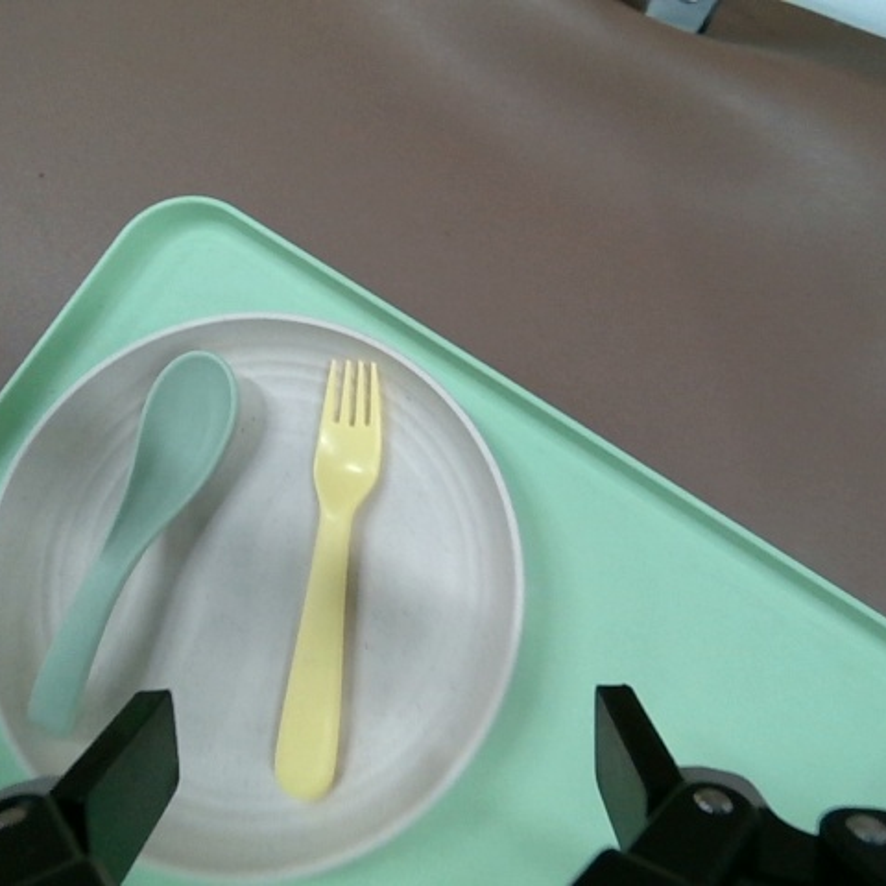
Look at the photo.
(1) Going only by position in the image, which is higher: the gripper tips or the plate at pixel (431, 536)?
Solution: The plate at pixel (431, 536).
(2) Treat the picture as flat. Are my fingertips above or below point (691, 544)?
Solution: Below.
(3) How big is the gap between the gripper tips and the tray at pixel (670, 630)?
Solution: About 0.136 m.
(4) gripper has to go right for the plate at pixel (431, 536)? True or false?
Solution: True.
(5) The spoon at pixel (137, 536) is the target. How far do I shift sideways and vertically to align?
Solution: Left: 0.093 m and up: 0.017 m.
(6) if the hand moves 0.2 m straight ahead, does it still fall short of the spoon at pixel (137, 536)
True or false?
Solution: False.
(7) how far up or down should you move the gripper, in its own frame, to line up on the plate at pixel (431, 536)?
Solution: Up: 0.014 m.
